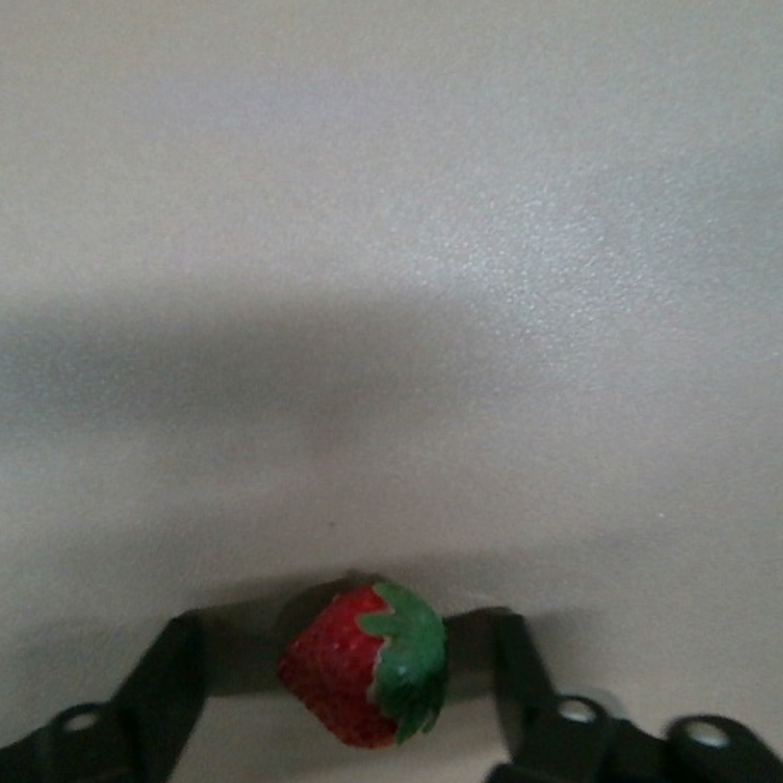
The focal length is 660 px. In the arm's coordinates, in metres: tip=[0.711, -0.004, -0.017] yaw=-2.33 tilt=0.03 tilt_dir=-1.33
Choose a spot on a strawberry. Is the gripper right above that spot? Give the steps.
Strawberry: at (365, 666)
Going straight down, the gripper lands at: (348, 640)
Gap right in the image ≈ 0.005 m
Gap up in the image ≈ 0.009 m (measured in the arm's xy plane; from this camera angle, the point appears below the landing spot)
Image right, in the arm's axes = (cos(yaw), sin(yaw)) = (cos(-2.33), sin(-2.33)) = (-0.688, -0.725)
Image up, in the arm's axes = (-sin(yaw), cos(yaw)) = (0.725, -0.688)
Move = gap right · image right + gap up · image up = 0.005 · (-0.688, -0.725) + 0.009 · (0.725, -0.688) = (0.003, -0.010) m
Target = tip + move = (0.711, -0.004) + (0.003, -0.010) = (0.714, -0.014) m
Length of the move = √(0.003² + (-0.010)²) = 0.010 m
Lined up (within 0.02 m)? 0.010 < 0.02, so yes
